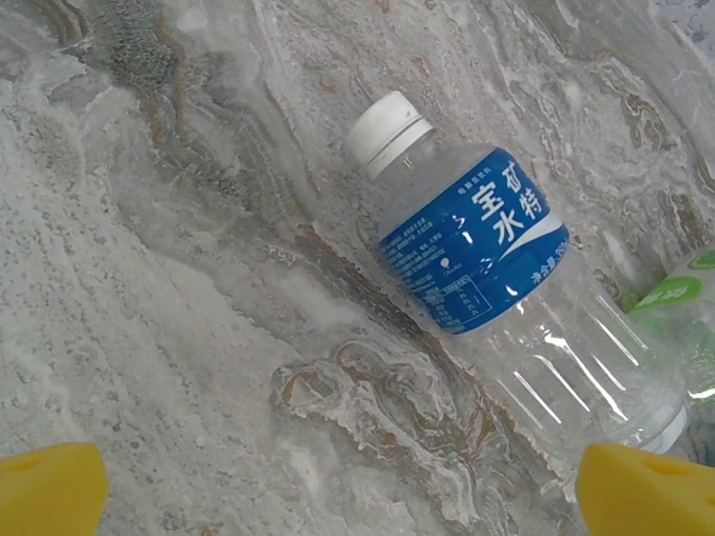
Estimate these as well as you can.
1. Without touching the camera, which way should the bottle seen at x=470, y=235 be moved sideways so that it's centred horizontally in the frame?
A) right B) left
B
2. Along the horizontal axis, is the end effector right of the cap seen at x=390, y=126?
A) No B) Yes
A
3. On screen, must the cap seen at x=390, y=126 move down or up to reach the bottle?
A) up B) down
B
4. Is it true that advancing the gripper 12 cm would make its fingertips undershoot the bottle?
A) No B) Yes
A
